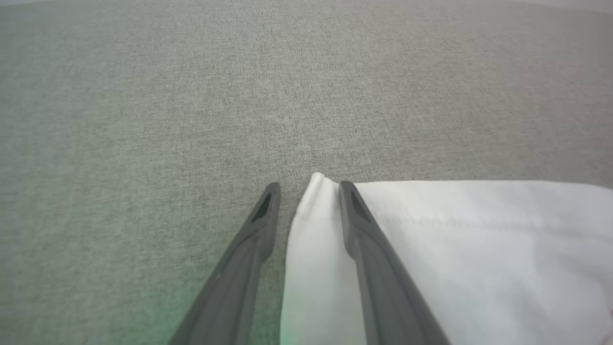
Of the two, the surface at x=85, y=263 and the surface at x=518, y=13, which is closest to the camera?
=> the surface at x=85, y=263
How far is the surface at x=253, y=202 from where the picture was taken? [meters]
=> 0.099 meters
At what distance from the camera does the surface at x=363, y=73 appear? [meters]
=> 0.142 meters
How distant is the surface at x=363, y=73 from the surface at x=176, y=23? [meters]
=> 0.132 meters
